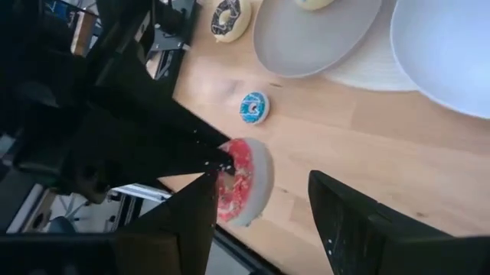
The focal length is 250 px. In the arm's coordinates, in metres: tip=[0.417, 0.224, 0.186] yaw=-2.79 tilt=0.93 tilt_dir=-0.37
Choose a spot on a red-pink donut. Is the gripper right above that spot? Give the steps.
Red-pink donut: pixel (246, 190)
Spot straight below the gripper: (393, 183)
Offset right in the image ≈ -0.011 m
Offset up in the image ≈ -0.006 m
Image right, in the arm's axes = (cos(yaw), sin(yaw)) = (cos(-2.79), sin(-2.79)) = (-0.939, -0.344)
Image up, in the arm's axes = (-sin(yaw), cos(yaw)) = (0.344, -0.939)
Move = offset right × image right + offset up × image up = -0.011 × (-0.939, -0.344) + (-0.006) × (0.344, -0.939) = (0.008, 0.009) m
Goal = tip + move = (0.417, 0.224) + (0.008, 0.009) = (0.425, 0.233) m
Distance to move = √(0.008² + 0.009²) = 0.012 m
Lined up (within 0.02 m)? 0.012 < 0.02, so yes
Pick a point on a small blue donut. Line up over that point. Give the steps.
Small blue donut: pixel (254, 106)
Spot straight below the gripper: (393, 183)
Offset right in the image ≈ -0.168 m
Offset up in the image ≈ 0.112 m
Image right, in the arm's axes = (cos(yaw), sin(yaw)) = (cos(-2.79), sin(-2.79)) = (-0.939, -0.344)
Image up, in the arm's axes = (-sin(yaw), cos(yaw)) = (0.344, -0.939)
Move = offset right × image right + offset up × image up = -0.168 × (-0.939, -0.344) + 0.112 × (0.344, -0.939) = (0.196, -0.047) m
Goal = tip + move = (0.417, 0.224) + (0.196, -0.047) = (0.613, 0.177) m
Distance to move = √(0.196² + (-0.047)²) = 0.202 m
Already lined up (within 0.02 m)? 0.202 ≥ 0.02, so no
